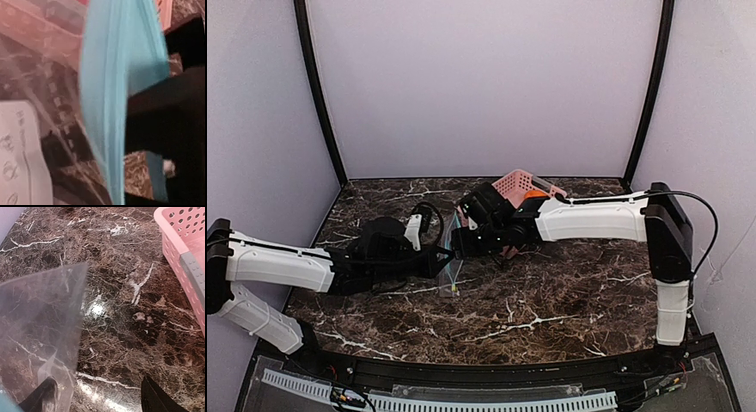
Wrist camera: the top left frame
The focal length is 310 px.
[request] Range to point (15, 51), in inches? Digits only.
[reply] 10.3
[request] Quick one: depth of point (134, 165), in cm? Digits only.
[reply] 27.9
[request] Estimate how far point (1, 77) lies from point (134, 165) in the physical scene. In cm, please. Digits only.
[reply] 14.2
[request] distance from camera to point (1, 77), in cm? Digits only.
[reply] 24.6
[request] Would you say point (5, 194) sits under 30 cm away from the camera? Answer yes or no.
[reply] Yes
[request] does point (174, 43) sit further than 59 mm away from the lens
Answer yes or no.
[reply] Yes
